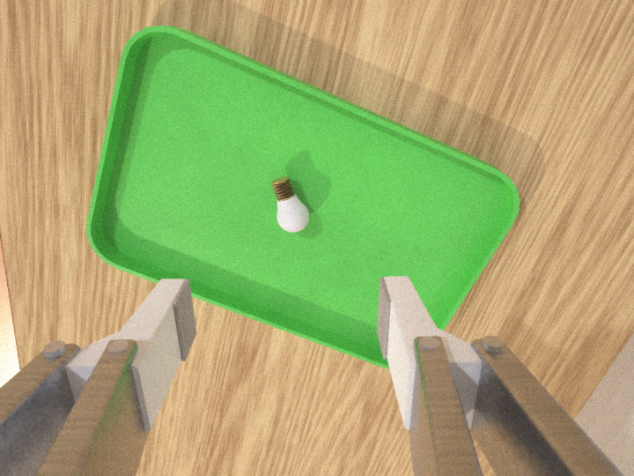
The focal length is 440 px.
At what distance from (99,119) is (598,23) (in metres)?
0.29

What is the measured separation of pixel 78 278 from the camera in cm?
32.2

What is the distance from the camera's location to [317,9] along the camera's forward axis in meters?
0.24

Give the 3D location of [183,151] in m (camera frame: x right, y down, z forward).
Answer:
(-0.084, -0.054, 0.276)

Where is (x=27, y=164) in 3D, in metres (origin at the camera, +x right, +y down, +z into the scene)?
(-0.189, -0.048, 0.289)

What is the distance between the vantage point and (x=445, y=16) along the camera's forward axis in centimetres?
24.1

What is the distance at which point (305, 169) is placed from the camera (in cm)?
27.7

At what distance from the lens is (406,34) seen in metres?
0.25

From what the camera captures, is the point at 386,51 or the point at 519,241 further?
the point at 519,241

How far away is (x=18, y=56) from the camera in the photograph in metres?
0.26

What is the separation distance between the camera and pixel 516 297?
309 millimetres

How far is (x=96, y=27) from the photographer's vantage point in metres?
0.25

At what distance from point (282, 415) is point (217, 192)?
0.20 meters

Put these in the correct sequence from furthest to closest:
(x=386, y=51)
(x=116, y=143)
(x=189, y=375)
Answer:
1. (x=189, y=375)
2. (x=116, y=143)
3. (x=386, y=51)

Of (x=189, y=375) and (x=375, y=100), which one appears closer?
(x=375, y=100)

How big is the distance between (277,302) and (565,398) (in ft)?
0.77

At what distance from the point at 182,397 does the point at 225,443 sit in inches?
2.33
